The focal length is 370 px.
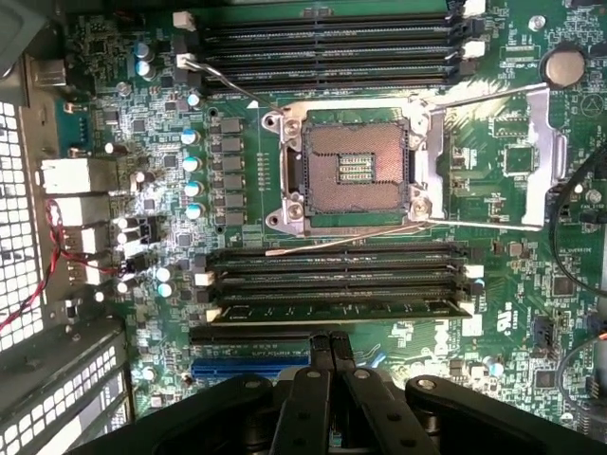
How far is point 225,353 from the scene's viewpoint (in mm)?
228

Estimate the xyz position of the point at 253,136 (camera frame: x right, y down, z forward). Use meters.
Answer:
(-0.028, -0.054, 0.209)

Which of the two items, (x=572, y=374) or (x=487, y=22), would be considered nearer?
(x=487, y=22)

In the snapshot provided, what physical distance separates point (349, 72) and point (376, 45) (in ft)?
0.063

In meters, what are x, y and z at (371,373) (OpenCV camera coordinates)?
(0.020, 0.041, 0.108)

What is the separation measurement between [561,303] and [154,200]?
0.246 metres

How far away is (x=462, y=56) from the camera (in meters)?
0.189

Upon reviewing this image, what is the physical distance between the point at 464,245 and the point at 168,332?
0.180 metres

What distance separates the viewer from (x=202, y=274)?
0.668ft

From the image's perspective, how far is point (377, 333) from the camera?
22.3 cm

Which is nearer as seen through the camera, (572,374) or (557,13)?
(557,13)

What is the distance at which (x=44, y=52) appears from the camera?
7.57 inches

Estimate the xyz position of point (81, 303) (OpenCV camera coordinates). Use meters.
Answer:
(-0.127, 0.041, 0.212)

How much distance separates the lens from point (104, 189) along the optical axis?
204mm

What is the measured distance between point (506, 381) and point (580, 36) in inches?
7.82

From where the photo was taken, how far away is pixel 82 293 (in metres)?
0.213

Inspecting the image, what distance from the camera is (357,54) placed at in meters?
0.200

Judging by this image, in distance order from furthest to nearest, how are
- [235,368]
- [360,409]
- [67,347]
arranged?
[235,368] → [67,347] → [360,409]

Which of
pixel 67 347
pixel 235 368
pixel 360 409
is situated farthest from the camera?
pixel 235 368

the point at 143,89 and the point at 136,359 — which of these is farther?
the point at 136,359

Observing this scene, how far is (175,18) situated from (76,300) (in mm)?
157

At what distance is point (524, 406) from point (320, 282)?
0.148m

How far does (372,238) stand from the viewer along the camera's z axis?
214mm
